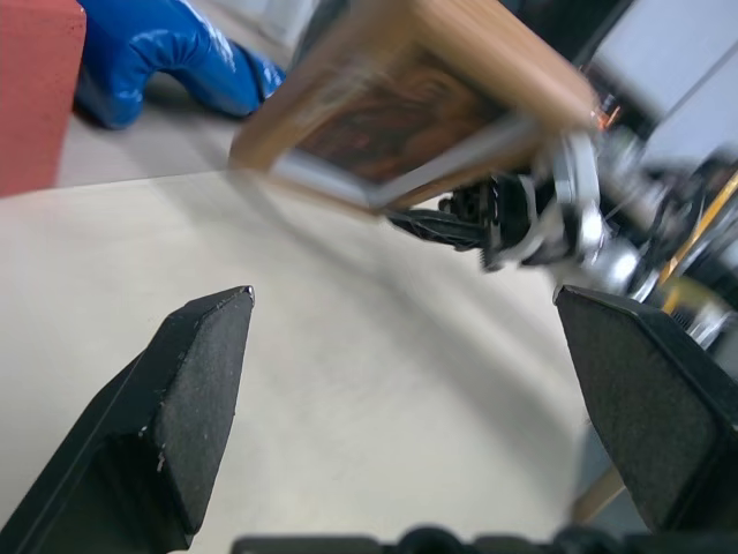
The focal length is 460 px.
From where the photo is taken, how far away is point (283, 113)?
0.274 m

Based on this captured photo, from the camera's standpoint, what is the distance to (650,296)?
360 mm

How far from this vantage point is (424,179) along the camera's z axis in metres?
0.341

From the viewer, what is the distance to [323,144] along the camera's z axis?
309mm

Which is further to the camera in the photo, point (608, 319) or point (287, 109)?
point (287, 109)

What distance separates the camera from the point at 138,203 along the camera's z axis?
310 mm

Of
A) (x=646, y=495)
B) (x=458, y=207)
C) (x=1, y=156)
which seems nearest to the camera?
(x=646, y=495)

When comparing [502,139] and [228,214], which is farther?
[228,214]

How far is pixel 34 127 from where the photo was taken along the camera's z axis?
9.12 inches

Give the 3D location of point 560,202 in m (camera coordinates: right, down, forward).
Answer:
(0.123, -0.049, 0.290)

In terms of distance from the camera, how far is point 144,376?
6.6 centimetres

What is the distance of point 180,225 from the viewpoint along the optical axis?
316mm

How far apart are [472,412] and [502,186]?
168 mm

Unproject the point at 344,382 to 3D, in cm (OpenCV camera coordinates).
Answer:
(-1.6, 6.7, 29.5)

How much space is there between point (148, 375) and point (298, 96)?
22.8 centimetres

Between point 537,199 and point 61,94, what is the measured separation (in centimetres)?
28.4

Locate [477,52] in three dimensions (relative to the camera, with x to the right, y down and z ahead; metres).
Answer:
(0.052, -0.109, 0.217)

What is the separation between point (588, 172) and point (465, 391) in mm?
182

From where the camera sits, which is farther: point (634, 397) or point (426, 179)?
point (426, 179)

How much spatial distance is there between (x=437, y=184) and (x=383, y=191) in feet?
0.169

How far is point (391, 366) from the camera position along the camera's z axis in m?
0.331

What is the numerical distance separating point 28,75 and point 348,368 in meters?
0.235

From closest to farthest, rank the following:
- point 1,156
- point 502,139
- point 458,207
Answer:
point 1,156
point 502,139
point 458,207
